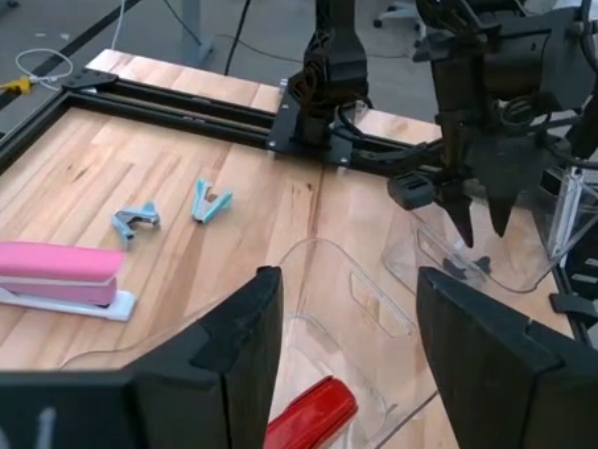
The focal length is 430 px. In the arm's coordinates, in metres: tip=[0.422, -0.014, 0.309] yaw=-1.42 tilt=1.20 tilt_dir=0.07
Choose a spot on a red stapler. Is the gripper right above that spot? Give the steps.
Red stapler: at (310, 411)
Spot straight below the gripper: below the image
Gap right in the image ≈ 0.035 m
Gap up in the image ≈ 0.083 m
Image right, in the arm's axes = (cos(yaw), sin(yaw)) = (cos(-1.42), sin(-1.42)) = (0.150, -0.989)
Image up, in the arm's axes = (-sin(yaw), cos(yaw)) = (0.989, 0.150)
Move = gap right × image right + gap up × image up = 0.035 × (0.150, -0.989) + 0.083 × (0.989, 0.150) = (0.087, -0.022) m
Goal = tip + move = (0.422, -0.014) + (0.087, -0.022) = (0.509, -0.036) m
Length of the move = √(0.087² + (-0.022)²) = 0.090 m
Lined up (within 0.02 m)? 0.090 ≥ 0.02, so no
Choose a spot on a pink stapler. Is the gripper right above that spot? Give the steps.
Pink stapler: at (33, 276)
Spot straight below the gripper: below the image
Gap right in the image ≈ -0.215 m
Gap up in the image ≈ 0.174 m
Image right, in the arm's axes = (cos(yaw), sin(yaw)) = (cos(-1.42), sin(-1.42)) = (0.150, -0.989)
Image up, in the arm's axes = (-sin(yaw), cos(yaw)) = (0.989, 0.150)
Move = gap right × image right + gap up × image up = -0.215 × (0.150, -0.989) + 0.174 × (0.989, 0.150) = (0.140, 0.239) m
Goal = tip + move = (0.422, -0.014) + (0.140, 0.239) = (0.562, 0.225) m
Length of the move = √(0.140² + 0.239²) = 0.277 m
Lined up (within 0.02 m)? 0.277 ≥ 0.02, so no
